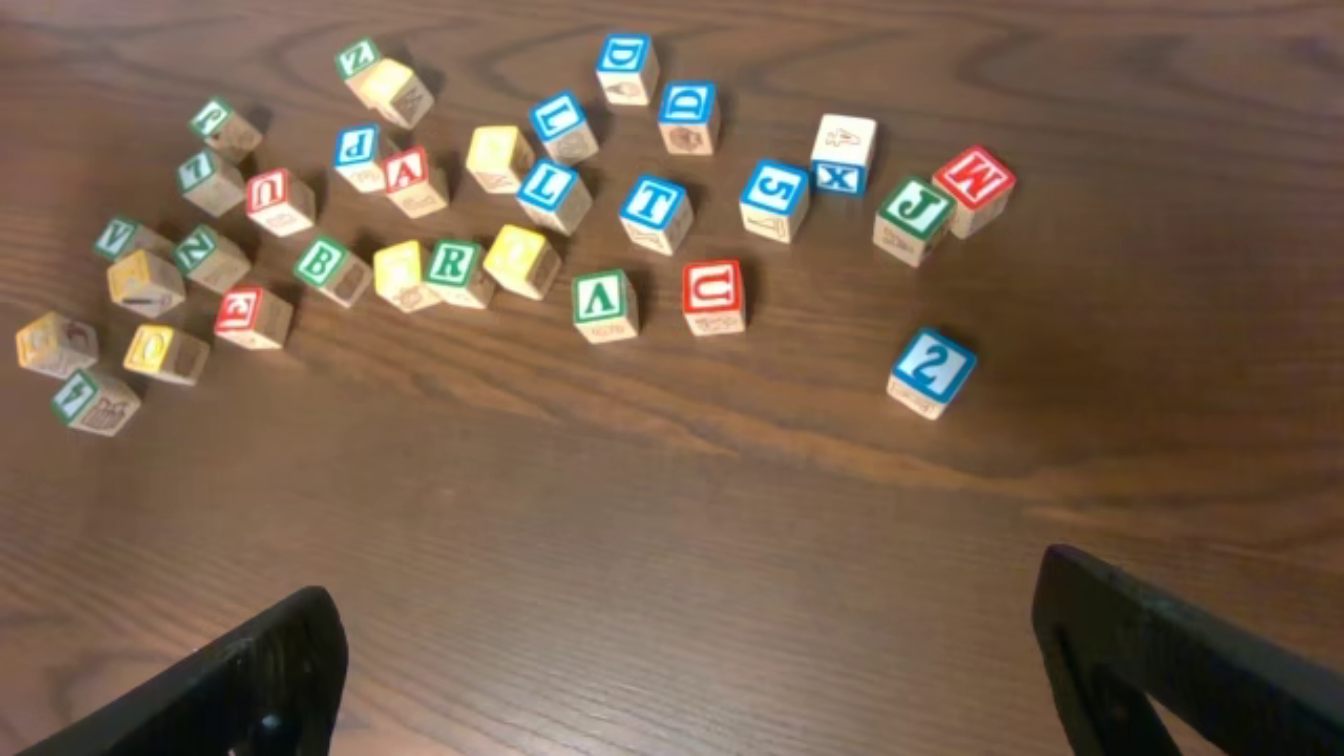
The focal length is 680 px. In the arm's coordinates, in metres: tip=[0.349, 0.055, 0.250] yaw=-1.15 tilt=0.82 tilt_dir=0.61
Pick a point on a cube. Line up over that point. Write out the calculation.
Cube: at (931, 370)
Going straight down, the gripper lands at: (772, 639)
Error right in the picture ≈ 0.083 m
Error up in the picture ≈ 0.119 m
Picture right, in the arm's axes = (cos(yaw), sin(yaw)) = (cos(-1.15), sin(-1.15)) = (0.408, -0.913)
Picture up, in the arm's axes = (-sin(yaw), cos(yaw)) = (0.913, 0.408)
Move = error right × picture right + error up × picture up = 0.083 × (0.408, -0.913) + 0.119 × (0.913, 0.408) = (0.143, -0.027) m
New position = tip + move = (0.349, 0.055) + (0.143, -0.027) = (0.492, 0.028) m
Distance to move = √(0.143² + (-0.027)²) = 0.146 m
Lined up to begin with (within 0.02 m)? 0.146 ≥ 0.02, so no
